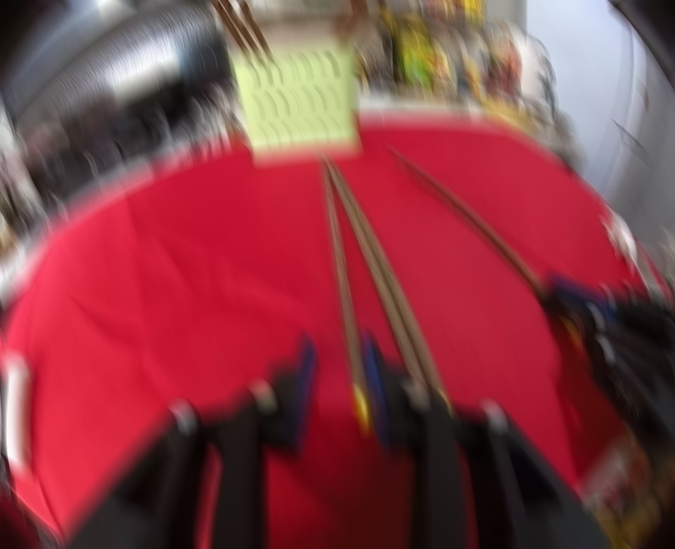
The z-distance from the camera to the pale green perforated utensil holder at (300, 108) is 24.6cm.
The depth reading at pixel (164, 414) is 10.9cm.
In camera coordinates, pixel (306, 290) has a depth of 15.8cm.
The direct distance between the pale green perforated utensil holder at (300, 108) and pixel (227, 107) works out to 40.7cm.
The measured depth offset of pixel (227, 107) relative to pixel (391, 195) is 27.1cm.
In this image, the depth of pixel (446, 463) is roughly 4.7cm.
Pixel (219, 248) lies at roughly 18.7cm from the camera.
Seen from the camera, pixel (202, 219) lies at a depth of 21.3cm.
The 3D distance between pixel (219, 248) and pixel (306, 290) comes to 8.4cm.
